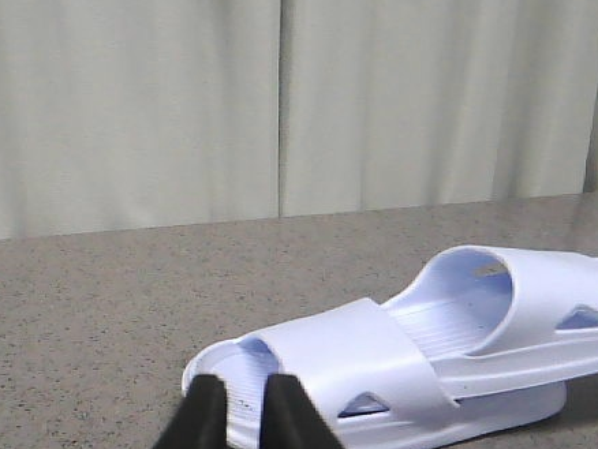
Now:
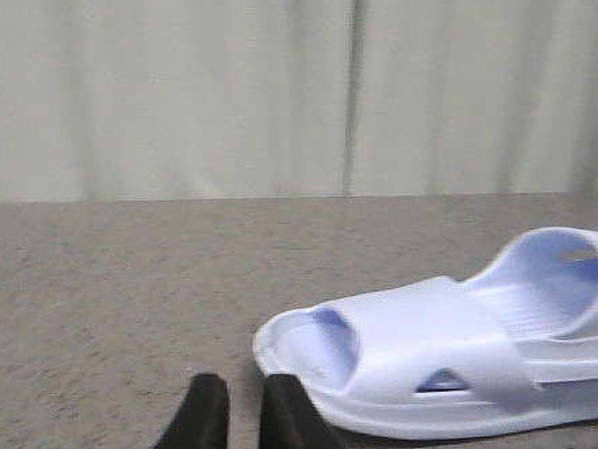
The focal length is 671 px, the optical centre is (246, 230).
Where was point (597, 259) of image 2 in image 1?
[507, 274]
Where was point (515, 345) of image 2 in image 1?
[431, 364]
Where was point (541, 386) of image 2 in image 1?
[457, 402]
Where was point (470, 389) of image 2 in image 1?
[390, 410]
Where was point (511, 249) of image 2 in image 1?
[429, 267]
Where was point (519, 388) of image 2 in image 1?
[436, 405]
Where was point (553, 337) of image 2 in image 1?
[466, 354]
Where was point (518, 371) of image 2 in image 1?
[434, 390]
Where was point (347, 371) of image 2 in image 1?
hidden
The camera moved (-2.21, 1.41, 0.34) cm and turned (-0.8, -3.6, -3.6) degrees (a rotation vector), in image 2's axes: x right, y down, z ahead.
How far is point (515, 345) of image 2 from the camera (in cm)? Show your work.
Match in image 1: (431, 364)
Lens distortion: small
Corrected for the turn = (431, 364) rotated by (0.8, 3.6, 3.6) degrees = (468, 370)
Parallax in x = 468 − 515 = -47 px
Pixels from centre = 468 − 246 = 222 px
Depth = (focal length × move right − pixels from centre × move ahead) ÷ parallax = (671 × (-2.21) − 222 × 0.34) ÷ (-47) = (-1482.91 − 75.48) ÷ (-47) = -1558.39 ÷ (-47) = 33.2 cm
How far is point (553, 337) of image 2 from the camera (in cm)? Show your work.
Match in image 1: (466, 354)
Lens distortion: small
Corrected for the turn = (466, 354) rotated by (0.8, 3.6, 3.6) degrees = (505, 362)
Parallax in x = 505 − 553 = -48 px
Pixels from centre = 505 − 246 = 259 px
Depth = (focal length × move right − pixels from centre × move ahead) ÷ parallax = (671 × (-2.21) − 259 × 0.34) ÷ (-48) = (-1482.91 − 88.06) ÷ (-48) = -1570.97 ÷ (-48) = 32.7 cm
